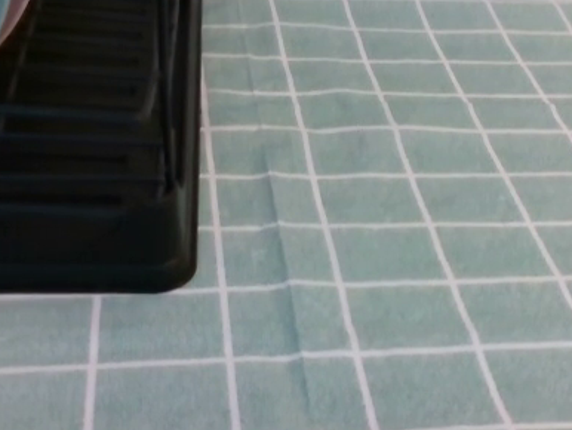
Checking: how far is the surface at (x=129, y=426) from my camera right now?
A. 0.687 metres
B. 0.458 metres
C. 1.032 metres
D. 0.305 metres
D. 0.305 metres
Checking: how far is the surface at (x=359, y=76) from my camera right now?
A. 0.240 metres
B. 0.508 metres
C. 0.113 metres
B. 0.508 metres
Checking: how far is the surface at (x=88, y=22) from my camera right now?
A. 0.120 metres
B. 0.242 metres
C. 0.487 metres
C. 0.487 metres
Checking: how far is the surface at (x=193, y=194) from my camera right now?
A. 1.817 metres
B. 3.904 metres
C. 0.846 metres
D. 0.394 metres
D. 0.394 metres
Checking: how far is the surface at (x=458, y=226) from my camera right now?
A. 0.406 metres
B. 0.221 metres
A. 0.406 metres
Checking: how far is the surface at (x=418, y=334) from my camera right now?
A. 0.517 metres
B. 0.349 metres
B. 0.349 metres
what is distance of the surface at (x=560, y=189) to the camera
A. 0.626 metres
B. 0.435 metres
B. 0.435 metres
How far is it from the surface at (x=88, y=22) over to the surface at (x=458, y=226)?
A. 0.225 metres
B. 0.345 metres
A. 0.225 metres
